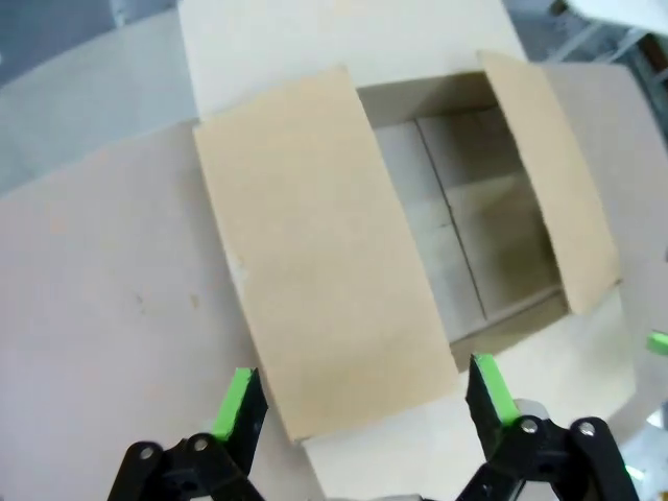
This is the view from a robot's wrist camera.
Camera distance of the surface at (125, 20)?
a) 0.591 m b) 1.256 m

b

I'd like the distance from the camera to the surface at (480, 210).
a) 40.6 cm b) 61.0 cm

a

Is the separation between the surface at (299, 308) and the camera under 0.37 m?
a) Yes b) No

a

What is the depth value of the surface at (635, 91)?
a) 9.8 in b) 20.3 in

b

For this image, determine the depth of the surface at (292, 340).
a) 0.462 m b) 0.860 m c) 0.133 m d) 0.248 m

d

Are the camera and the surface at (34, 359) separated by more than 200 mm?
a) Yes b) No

a

